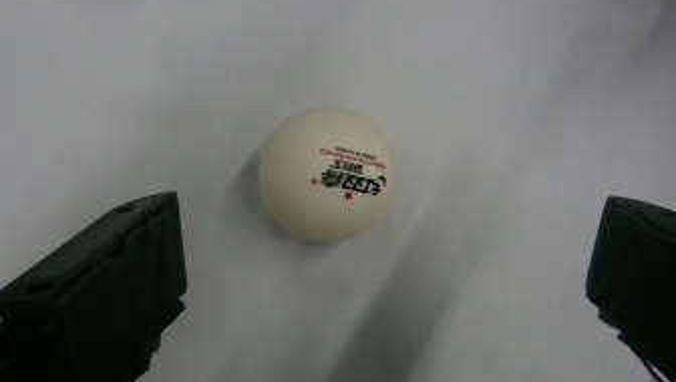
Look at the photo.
Question: how far is the spot at 196,352 from the spot at 530,27 in real life
Report lengths in cm. No need to be exact.
Answer: approx. 17 centimetres

Question: The spot at 31,125 vs the spot at 143,286, which is nearer the lens?
Answer: the spot at 143,286

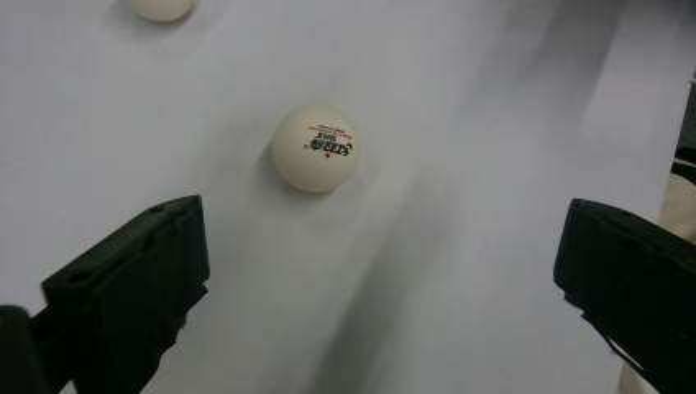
Question: how far is the spot at 606,291 from the spot at 278,293 in real life
Report lengths in cm. No need to be exact.
Answer: approx. 13 centimetres

Question: The spot at 345,168 vs the spot at 161,235, which is nearer the lens?
Answer: the spot at 161,235

